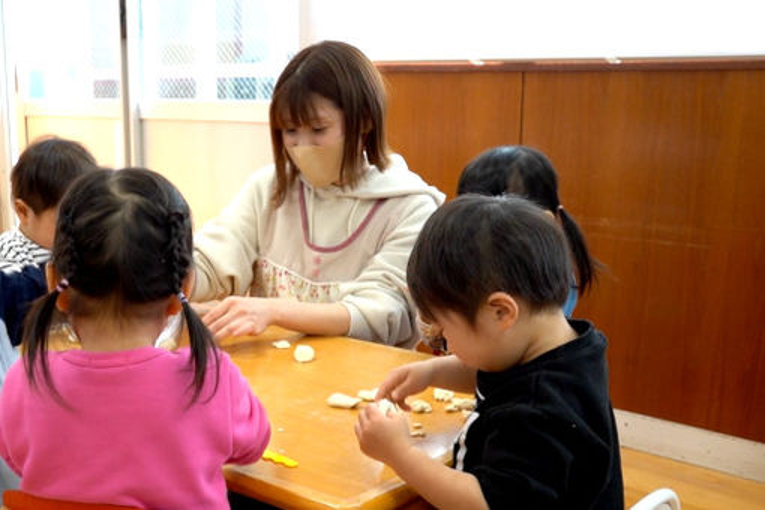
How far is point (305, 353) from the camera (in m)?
1.49
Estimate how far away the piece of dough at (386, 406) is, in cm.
119.4
